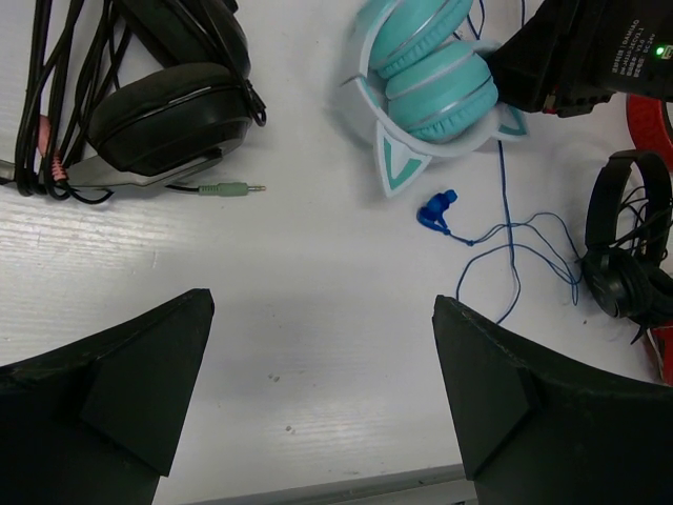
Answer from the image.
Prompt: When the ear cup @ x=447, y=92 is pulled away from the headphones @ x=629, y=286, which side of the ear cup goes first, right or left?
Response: left

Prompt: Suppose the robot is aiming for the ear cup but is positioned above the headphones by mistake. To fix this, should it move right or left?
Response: left

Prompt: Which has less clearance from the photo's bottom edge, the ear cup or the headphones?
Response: the headphones

